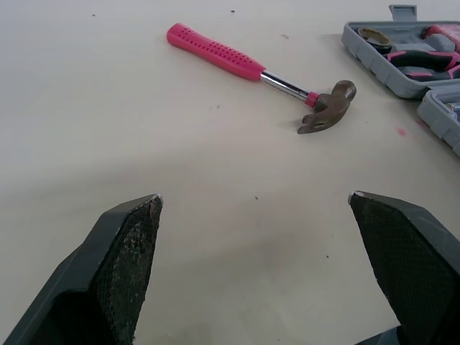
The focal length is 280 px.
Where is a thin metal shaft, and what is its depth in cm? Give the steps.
Pixel: (272, 79)
Opposite edges: (261, 74), (306, 96)
Size in pixels = sqrt((306 - 261)^2 + (96 - 74)^2) = 50 px
Physical size ≈ 4.3 cm
Depth = focal length * physical size / size in pixels = 280 * 4.3 / 50 = 24.1 cm
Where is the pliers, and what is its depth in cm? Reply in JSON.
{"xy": [443, 62], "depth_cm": 28.9}
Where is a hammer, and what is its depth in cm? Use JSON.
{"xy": [329, 107], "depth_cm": 21.9}
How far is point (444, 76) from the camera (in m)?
0.268
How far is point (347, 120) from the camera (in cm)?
22.7
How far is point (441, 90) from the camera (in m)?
0.243
